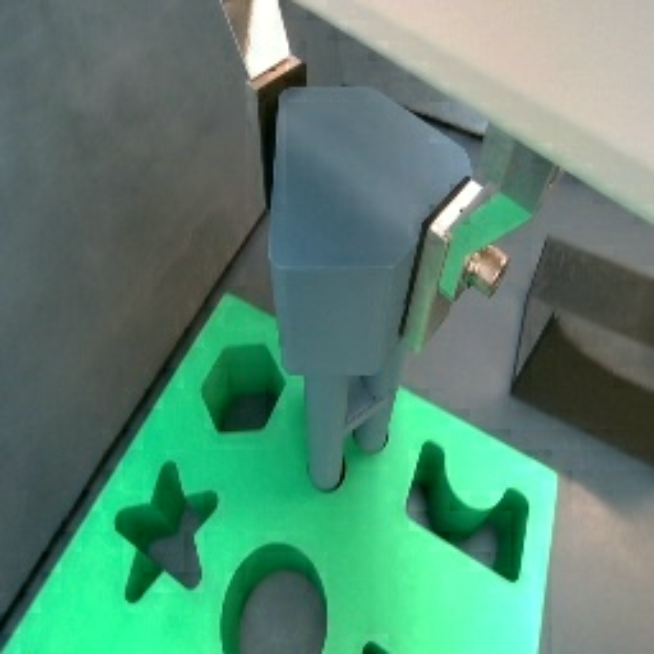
Query: Find the distance between point (328,583) and the camera. Report lengths in millimeters.
Result: Depth: 200 mm.
Query: Point (300,364) or point (346,596): which one is nearer the camera?
Result: Looks like point (300,364).
Query: Estimate how far from the lens point (172,246) is. Report lengths in millimeters.
Result: About 309 mm from the camera.
Query: Tell me how far it is between point (190,466) and point (522,599). Report lengths in millimeters.
Result: About 181 mm.
Query: Give the depth of point (522,599) relative to the camera. Report lengths in millimeters.
Result: It's roughly 196 mm from the lens.
Query: Compute the depth of point (190,466) in camera coordinates. Report lengths in millimeters.
Result: Its depth is about 227 mm.
Query: Estimate the camera's range to point (466,568). Report lengths in millimeters.
Result: 202 mm, roughly.
